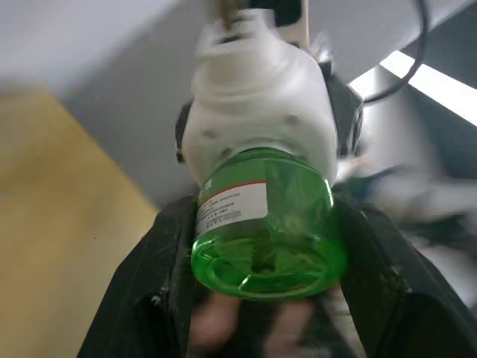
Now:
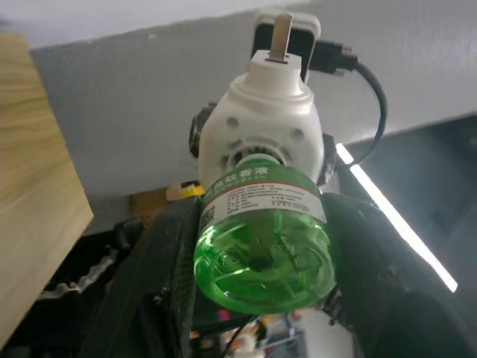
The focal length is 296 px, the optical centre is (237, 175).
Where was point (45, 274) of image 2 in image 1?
hidden
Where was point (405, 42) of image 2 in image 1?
out of view
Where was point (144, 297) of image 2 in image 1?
on the gripper
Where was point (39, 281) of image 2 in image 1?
hidden
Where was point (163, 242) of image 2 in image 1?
on the gripper
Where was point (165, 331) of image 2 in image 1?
on the gripper
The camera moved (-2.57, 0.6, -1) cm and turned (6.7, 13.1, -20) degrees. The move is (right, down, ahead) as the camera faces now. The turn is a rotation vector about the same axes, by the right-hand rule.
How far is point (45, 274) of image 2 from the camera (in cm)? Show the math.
Match in image 1: hidden, so can't triangulate
Depth by eye ≈ 34.2 cm
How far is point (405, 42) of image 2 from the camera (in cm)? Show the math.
Match in image 1: out of view, so can't triangulate
Depth by eye ≈ 74.3 cm
